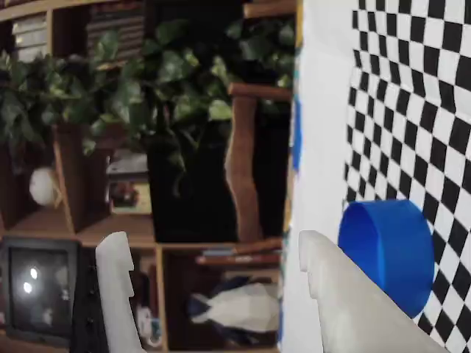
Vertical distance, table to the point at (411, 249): 1.6cm.
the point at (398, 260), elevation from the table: 2.8cm.
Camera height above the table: 15.3cm.
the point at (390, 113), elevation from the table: 0.0cm.
